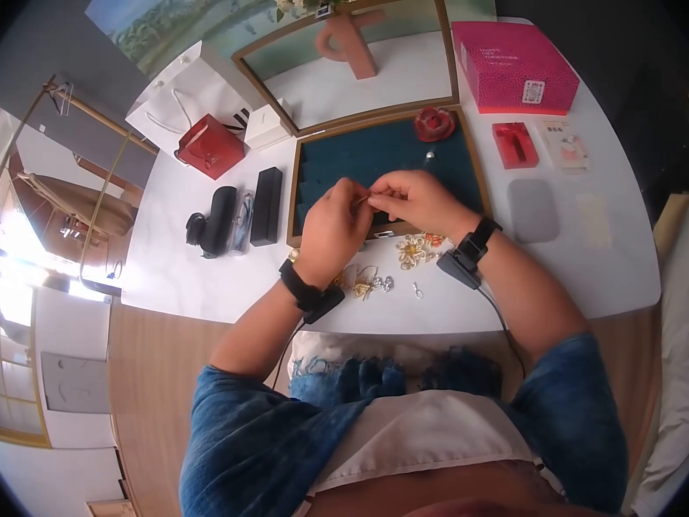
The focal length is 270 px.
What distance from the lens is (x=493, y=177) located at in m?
0.390

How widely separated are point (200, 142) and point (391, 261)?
1.764ft

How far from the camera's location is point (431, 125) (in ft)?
1.357

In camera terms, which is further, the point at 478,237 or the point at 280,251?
the point at 280,251

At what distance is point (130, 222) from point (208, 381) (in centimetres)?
106.0

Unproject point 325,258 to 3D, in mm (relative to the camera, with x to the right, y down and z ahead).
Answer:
(-24, -1, 335)

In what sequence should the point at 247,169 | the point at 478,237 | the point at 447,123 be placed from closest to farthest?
the point at 478,237
the point at 447,123
the point at 247,169

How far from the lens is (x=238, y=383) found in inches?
11.50

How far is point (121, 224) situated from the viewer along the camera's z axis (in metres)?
0.883

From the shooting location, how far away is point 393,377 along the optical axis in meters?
0.360

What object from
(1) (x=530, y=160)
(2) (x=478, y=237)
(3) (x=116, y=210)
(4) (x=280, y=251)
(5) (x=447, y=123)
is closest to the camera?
(2) (x=478, y=237)

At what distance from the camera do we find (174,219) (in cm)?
71.6

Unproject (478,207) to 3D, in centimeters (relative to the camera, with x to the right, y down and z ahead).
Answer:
(20.4, -7.8, 36.0)

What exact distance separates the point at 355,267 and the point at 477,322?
8.78 inches

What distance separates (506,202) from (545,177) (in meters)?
0.090

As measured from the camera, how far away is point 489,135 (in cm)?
40.7

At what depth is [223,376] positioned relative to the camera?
29.8 centimetres

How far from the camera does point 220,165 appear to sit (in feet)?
2.055

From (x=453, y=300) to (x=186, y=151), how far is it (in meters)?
0.684

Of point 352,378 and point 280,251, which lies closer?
point 352,378

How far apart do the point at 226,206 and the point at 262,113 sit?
0.262m

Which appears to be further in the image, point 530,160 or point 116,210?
point 116,210

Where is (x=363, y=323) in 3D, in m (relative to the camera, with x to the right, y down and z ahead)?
(0.030, 0.103, 0.411)
